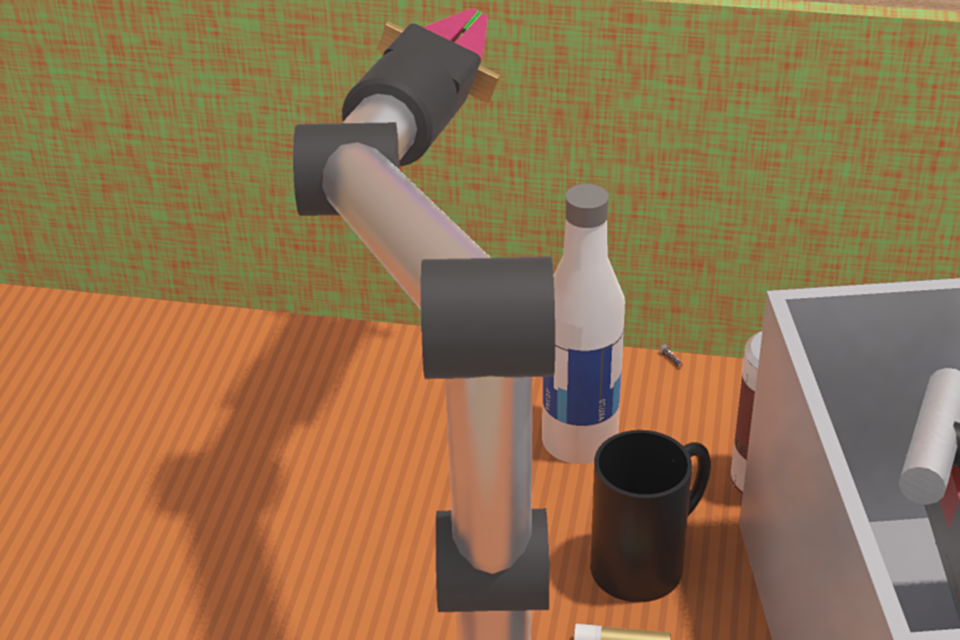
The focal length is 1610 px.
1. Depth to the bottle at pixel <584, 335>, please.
approx. 1.166 m
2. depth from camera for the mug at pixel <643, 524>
approx. 1.088 m
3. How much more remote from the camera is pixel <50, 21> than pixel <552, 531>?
approx. 0.459 m
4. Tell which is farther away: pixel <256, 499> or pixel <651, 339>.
pixel <651, 339>
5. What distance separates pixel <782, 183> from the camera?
approx. 1.615 m
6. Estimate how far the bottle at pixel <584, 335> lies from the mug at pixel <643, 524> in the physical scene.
approx. 0.154 m
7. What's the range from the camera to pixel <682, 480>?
approx. 1.084 m
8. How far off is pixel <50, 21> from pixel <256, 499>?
approx. 0.673 m
